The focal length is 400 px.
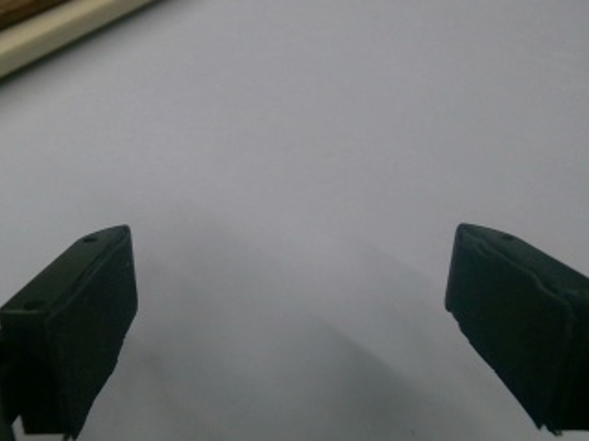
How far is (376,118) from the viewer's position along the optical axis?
18.4 centimetres

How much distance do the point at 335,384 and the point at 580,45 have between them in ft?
0.96

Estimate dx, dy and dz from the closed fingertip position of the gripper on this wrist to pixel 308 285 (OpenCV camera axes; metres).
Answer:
(0.006, 0.014, 0.016)

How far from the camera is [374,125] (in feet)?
0.59

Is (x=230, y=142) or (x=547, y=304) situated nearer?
(x=547, y=304)

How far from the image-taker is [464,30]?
25.4cm

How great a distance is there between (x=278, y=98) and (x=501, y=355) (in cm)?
13.1

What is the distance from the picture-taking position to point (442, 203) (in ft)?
0.54

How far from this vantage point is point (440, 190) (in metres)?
0.17

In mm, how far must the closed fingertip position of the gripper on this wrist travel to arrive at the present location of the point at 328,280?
26

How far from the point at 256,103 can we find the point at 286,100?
0.54 inches

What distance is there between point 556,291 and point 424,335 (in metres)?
0.07

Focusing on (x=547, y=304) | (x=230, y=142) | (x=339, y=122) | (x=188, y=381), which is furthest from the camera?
(x=339, y=122)

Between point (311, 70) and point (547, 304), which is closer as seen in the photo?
point (547, 304)

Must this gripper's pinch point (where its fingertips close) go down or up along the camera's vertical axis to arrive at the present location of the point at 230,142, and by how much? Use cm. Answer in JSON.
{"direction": "up", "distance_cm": 3.7}

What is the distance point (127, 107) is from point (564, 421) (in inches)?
6.10

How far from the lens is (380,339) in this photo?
4.94 inches

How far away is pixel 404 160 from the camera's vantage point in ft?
0.57

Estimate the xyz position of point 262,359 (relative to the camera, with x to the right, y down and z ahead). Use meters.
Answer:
(-0.009, 0.039, 0.112)

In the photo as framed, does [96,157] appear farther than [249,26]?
No

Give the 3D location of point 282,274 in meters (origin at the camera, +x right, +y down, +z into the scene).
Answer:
(-0.004, 0.017, 0.128)

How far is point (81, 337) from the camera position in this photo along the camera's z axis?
0.07 m

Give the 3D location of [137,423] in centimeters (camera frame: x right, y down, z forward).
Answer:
(-3.9, 5.0, 9.5)

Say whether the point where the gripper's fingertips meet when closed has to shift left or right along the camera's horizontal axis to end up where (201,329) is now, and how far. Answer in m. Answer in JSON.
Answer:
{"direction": "left", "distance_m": 0.025}

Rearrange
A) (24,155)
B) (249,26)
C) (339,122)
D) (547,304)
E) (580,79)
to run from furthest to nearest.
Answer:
1. (580,79)
2. (249,26)
3. (339,122)
4. (24,155)
5. (547,304)

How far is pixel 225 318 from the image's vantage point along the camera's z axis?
11.6cm

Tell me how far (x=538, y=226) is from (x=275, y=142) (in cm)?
11.3
